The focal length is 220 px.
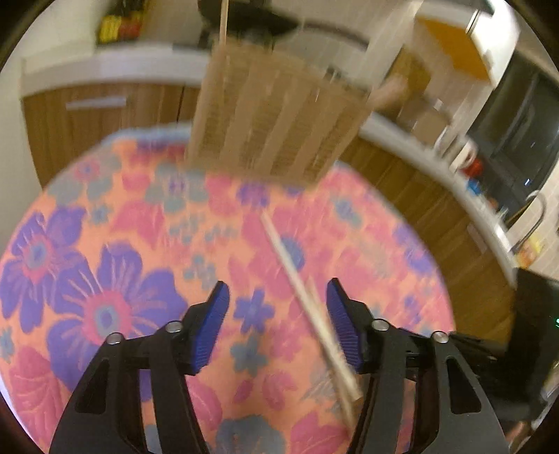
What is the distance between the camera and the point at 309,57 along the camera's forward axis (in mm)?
717

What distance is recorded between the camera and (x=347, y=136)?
229mm

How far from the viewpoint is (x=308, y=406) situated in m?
0.119

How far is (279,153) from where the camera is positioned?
231mm

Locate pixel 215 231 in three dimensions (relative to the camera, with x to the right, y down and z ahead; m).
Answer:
(-0.057, 0.000, 0.186)

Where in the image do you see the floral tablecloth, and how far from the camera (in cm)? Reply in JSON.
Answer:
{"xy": [115, 265], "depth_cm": 12.6}

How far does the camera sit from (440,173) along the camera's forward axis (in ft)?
2.068

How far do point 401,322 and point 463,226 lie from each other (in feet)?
2.685

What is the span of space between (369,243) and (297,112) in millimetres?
189

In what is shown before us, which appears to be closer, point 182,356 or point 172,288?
point 182,356

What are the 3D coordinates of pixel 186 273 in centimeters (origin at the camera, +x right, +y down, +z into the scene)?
(-7.1, 3.2, 15.1)

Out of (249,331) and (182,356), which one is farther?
(249,331)

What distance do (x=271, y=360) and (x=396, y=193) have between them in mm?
746

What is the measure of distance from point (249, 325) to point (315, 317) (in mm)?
57

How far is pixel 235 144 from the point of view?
213 mm

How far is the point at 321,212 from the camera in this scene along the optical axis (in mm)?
268

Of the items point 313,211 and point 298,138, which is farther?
point 313,211

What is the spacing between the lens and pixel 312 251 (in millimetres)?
220
